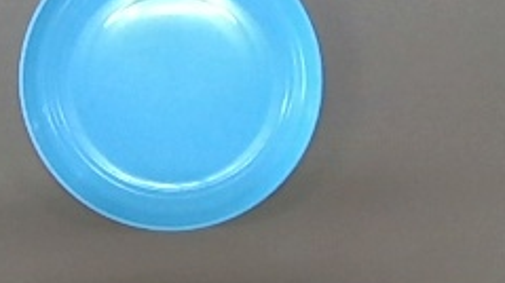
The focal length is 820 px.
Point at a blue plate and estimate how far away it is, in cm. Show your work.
Pixel: (170, 53)
Edges: (20, 80), (322, 80)
Span in the image = 322 − 20 = 302 px
Physical span ≈ 19.7 cm
Distance = focal length × physical span ÷ span in the image = 820 × 19.7 ÷ 302 = 53.5 cm
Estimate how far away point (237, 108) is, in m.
0.557
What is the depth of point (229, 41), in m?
0.551
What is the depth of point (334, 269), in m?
0.583
